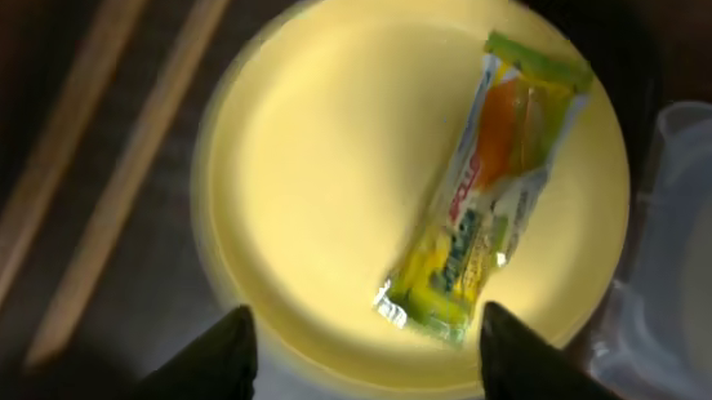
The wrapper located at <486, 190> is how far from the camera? 7.6 inches
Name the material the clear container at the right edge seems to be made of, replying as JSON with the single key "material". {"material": "plastic"}
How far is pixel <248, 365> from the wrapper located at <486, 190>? 5.4 inches
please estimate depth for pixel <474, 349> 7.6 inches
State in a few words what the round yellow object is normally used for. Holding or serving food
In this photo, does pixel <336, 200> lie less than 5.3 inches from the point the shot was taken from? Nope
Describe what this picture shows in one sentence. A colourful packaged item lies on a pale yellow plate, with two black gripper fingers at the bottom edge, a translucent container on the right and blurry light brown strips on the left.
